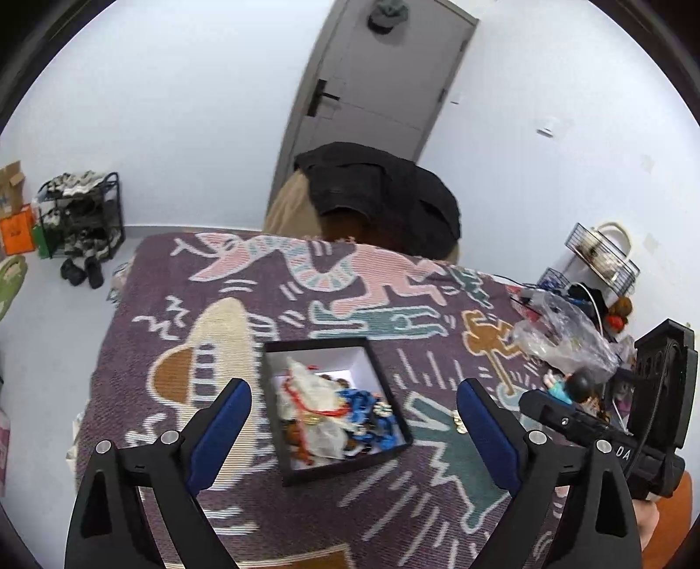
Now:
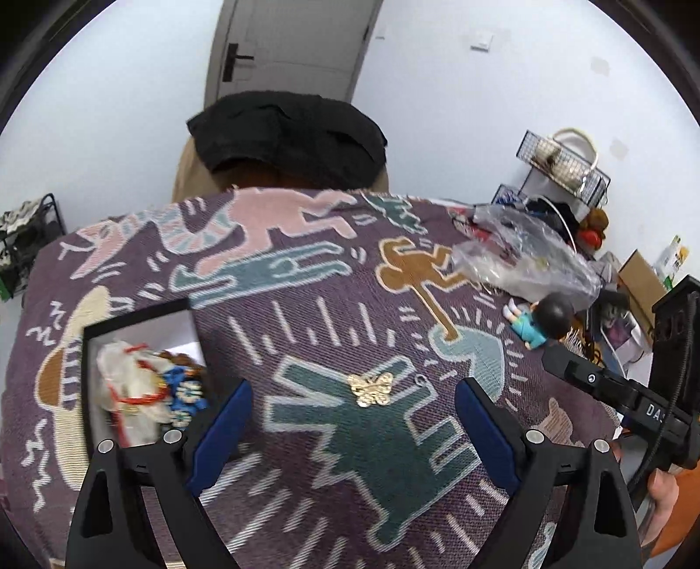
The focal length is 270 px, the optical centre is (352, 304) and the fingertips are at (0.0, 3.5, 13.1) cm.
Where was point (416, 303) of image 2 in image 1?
[489, 365]
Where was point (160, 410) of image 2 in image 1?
[344, 422]
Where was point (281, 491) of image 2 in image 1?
[412, 487]
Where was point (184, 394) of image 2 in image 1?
[380, 410]
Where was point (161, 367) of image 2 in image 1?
[335, 388]
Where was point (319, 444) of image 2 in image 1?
[436, 455]
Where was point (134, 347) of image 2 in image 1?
[309, 368]
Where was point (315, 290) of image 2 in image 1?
[425, 345]
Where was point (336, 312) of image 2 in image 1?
[440, 364]
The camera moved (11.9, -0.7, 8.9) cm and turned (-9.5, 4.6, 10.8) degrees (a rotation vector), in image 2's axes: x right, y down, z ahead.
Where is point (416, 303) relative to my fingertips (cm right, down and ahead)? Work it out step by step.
Same point in image 1: (489, 365)
Lens distortion: too large to triangulate
Depth by eye ≈ 32.8 cm
Right of the camera ≈ 8.0 cm
Down from the camera ≈ -0.2 cm
Offset = (right, down, depth) − fingertips = (8.0, -0.2, 32.8) − (0.0, 3.5, 13.1) = (8.0, -3.7, 19.7) cm
Would closing now pinch that exact spot? no
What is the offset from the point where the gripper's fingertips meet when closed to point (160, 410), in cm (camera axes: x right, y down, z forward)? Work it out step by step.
Same point in image 1: (344, 422)
Lens distortion: too large to triangulate
Depth by eye ≈ 13.6 cm
Right of the camera ≈ -12.8 cm
Down from the camera ≈ 7.1 cm
Offset = (right, down, depth) − fingertips = (-12.8, 7.1, 13.6) − (0.0, 3.5, 13.1) = (-12.8, 3.6, 0.5) cm
Would closing now pinch that exact spot? no
